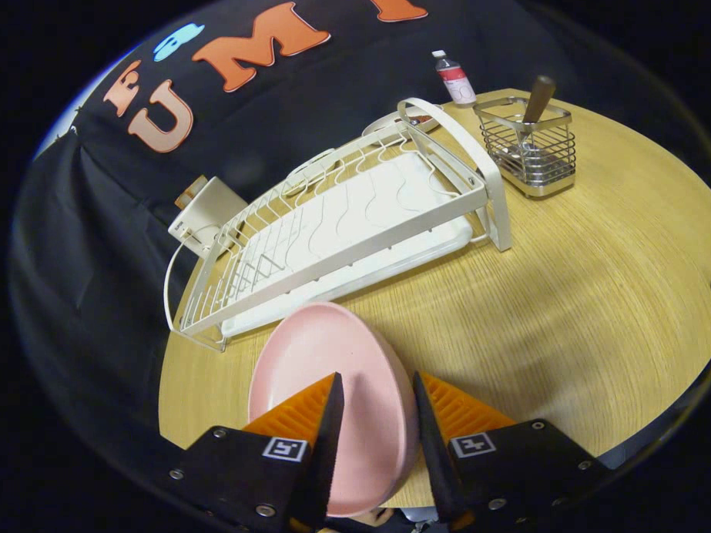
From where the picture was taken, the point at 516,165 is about 19.3 cm away.
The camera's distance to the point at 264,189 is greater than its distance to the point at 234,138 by 16.4 cm.
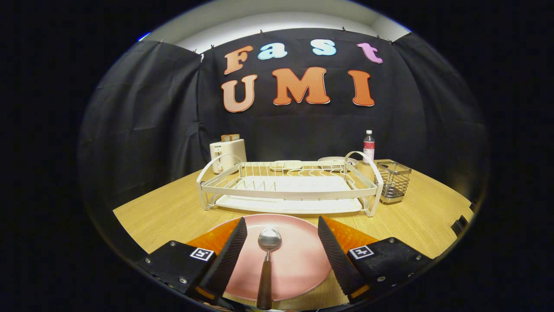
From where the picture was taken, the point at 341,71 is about 65.9 cm away.
